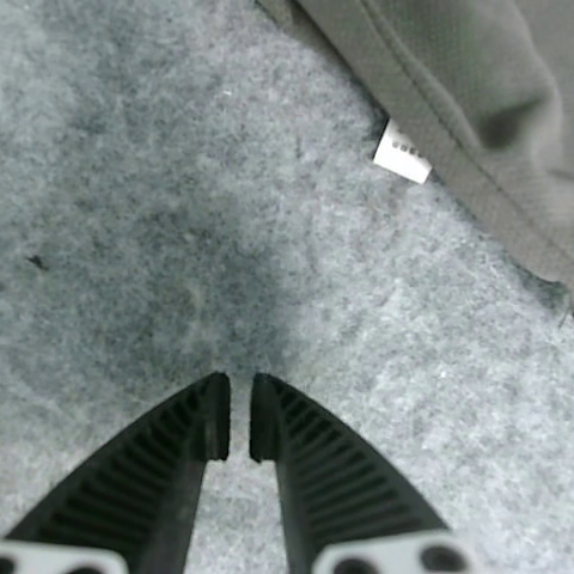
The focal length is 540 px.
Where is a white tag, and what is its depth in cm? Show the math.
Pixel: (402, 151)
Edge pixels: (380, 140), (430, 164)
Apparent size = √((430 - 380)² + (164 - 140)²) = 55 px
Physical size ≈ 1.4 cm
Distance = focal length × physical size / apparent size = 540 × 1.4 / 55 = 13.7 cm
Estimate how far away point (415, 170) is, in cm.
13.7
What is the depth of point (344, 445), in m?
0.096
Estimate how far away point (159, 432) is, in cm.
9.7
